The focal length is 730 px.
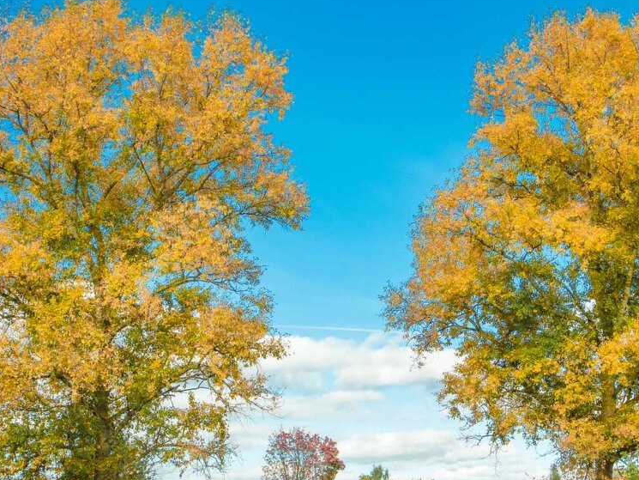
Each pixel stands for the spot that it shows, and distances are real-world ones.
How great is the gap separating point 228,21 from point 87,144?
4.85m

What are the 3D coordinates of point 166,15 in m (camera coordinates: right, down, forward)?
(-4.03, -5.94, 19.78)

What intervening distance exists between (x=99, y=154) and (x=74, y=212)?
155 cm

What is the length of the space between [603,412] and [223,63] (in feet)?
43.7

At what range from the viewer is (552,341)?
62.3 feet

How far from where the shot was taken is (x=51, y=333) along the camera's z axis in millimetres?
15307

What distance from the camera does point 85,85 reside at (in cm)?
1862

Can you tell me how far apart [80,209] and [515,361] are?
1251 centimetres

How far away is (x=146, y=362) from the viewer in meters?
16.8

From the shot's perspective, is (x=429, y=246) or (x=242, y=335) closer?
(x=242, y=335)

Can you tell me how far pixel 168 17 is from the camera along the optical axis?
1973 centimetres

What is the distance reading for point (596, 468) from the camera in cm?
1909

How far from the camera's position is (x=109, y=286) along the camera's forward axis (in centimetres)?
1557

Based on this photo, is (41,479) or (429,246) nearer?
(41,479)

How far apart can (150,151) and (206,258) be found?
3976mm

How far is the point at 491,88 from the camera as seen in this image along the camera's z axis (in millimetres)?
22616

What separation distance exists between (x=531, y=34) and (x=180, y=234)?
1302cm

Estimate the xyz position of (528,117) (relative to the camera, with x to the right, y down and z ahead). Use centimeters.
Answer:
(609, -357, 2089)

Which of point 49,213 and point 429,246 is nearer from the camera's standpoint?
point 49,213

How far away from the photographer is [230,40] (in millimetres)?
19100

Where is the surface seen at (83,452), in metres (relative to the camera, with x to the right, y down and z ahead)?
(-5.23, 4.74, 16.62)
